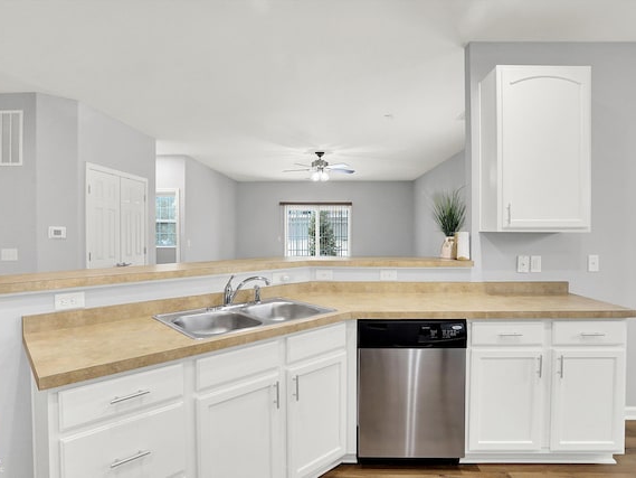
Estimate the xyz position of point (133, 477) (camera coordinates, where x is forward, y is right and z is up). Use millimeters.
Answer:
(1241, -629, -814)

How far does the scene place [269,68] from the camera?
2.93 m

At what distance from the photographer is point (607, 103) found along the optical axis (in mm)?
2431

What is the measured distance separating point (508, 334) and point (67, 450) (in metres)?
1.96

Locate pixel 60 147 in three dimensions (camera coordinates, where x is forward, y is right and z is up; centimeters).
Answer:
(366, -257, 92)

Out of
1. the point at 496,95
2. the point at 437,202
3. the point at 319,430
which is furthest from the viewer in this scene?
the point at 437,202

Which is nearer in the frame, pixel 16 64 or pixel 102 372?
pixel 102 372

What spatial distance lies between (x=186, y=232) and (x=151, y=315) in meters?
4.47

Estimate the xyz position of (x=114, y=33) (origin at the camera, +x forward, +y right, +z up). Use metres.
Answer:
(2.43, -1.36, 1.37)

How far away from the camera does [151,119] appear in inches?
166

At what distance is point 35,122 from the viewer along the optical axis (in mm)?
3528

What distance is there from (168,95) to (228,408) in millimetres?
3087

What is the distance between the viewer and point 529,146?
2163 mm

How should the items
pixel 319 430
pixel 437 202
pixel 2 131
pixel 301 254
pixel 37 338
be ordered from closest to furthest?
pixel 37 338, pixel 319 430, pixel 437 202, pixel 2 131, pixel 301 254

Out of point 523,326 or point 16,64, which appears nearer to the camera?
point 523,326

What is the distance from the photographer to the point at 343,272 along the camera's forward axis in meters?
2.55

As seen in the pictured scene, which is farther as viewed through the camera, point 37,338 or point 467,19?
point 467,19

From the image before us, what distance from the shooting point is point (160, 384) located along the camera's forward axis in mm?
1306

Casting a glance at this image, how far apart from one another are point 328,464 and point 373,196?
287 inches

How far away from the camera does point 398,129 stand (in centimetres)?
450

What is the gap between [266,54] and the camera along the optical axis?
270 centimetres

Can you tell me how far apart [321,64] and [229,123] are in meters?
1.87

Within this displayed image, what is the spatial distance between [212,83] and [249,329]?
8.24 feet
